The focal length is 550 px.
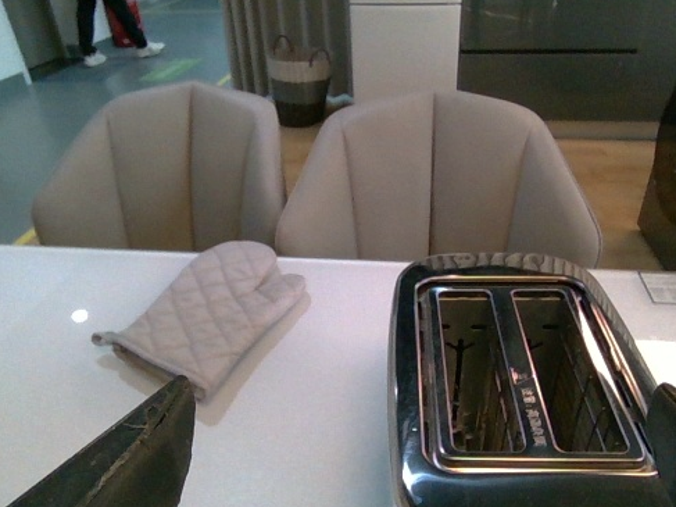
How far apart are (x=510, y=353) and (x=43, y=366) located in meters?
0.530

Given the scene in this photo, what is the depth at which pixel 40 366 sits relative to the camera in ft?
2.070

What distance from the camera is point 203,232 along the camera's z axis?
1050 mm

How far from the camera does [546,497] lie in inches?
9.57

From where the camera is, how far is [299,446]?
1.686 ft

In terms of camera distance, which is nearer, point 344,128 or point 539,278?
point 539,278

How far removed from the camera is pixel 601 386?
1.023ft

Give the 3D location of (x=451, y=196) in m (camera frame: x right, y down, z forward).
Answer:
(0.188, -0.093, 0.903)

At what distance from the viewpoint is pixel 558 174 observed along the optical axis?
32.74 inches

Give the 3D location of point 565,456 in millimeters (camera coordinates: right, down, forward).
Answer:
(113, 101, 263)

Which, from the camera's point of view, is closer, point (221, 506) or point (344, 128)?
point (221, 506)

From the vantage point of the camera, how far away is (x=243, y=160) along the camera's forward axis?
0.956 meters

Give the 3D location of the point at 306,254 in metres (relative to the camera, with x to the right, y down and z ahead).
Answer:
(-0.047, 0.002, 0.850)

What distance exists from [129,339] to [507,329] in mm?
415

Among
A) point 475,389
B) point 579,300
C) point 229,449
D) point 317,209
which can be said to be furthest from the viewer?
point 317,209

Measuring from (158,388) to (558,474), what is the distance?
1.481 ft

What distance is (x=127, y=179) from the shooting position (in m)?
1.035

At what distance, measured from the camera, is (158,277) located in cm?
77.9

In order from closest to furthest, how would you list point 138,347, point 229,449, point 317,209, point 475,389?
1. point 475,389
2. point 229,449
3. point 138,347
4. point 317,209

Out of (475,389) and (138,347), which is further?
(138,347)

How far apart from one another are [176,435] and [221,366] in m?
0.494

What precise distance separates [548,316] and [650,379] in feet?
0.313

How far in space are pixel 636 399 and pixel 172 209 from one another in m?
0.906
